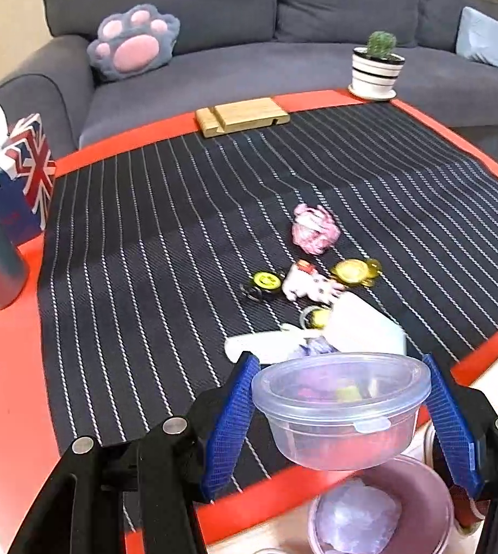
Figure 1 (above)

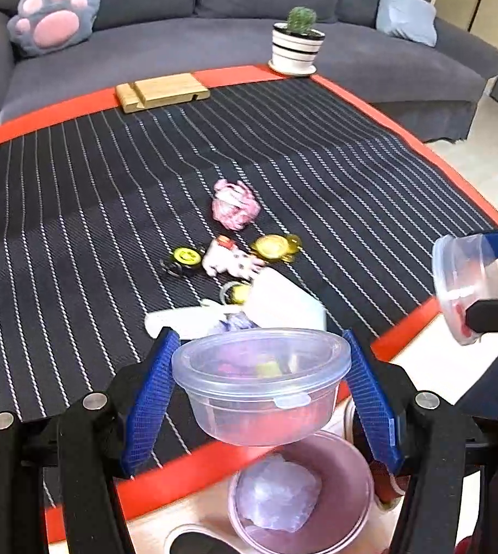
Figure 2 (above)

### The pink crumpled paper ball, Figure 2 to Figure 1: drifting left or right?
right

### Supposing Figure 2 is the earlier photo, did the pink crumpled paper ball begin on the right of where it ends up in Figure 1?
no

